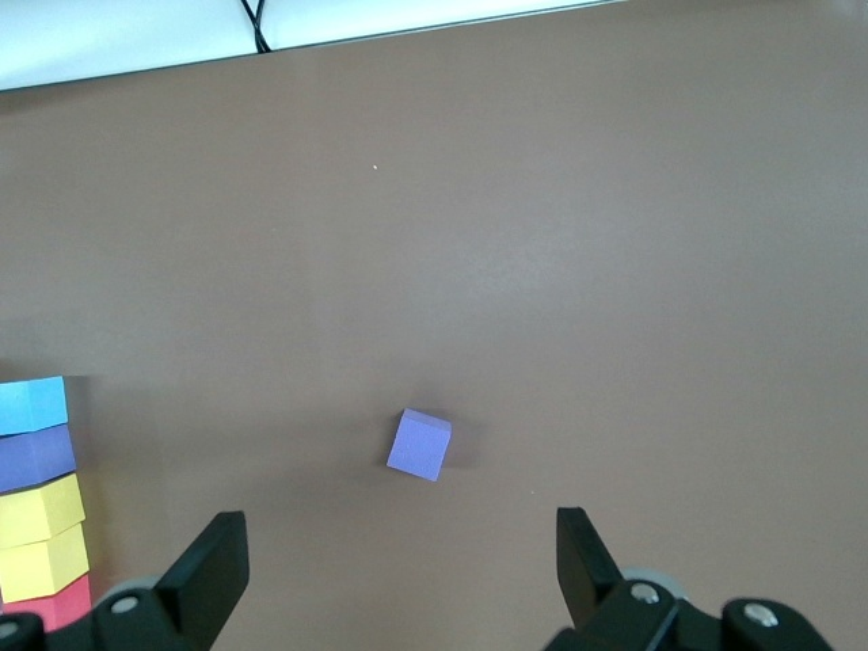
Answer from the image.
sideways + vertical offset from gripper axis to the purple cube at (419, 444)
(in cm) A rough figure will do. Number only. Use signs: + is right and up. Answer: [-1, -12]
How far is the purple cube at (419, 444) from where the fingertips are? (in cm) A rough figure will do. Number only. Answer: 44
